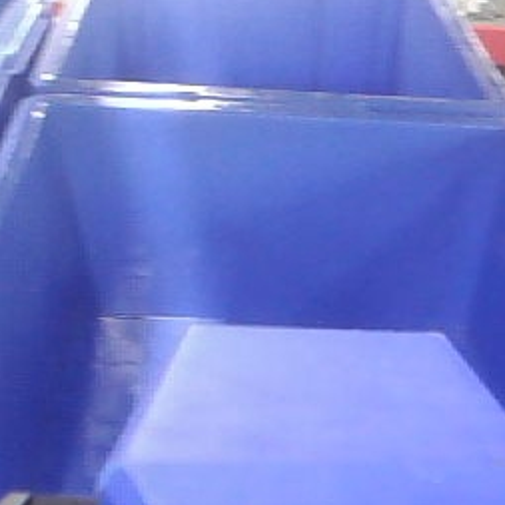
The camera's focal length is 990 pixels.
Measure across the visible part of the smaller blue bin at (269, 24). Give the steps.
Actual size ≈ 33.1 cm
Edges: (62, 14), (472, 35)
Size in pixels = √((472 - 62)² + (35 - 14)²) = 411 px
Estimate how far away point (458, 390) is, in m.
0.11
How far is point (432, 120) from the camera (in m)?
0.67
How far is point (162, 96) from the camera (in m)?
0.66
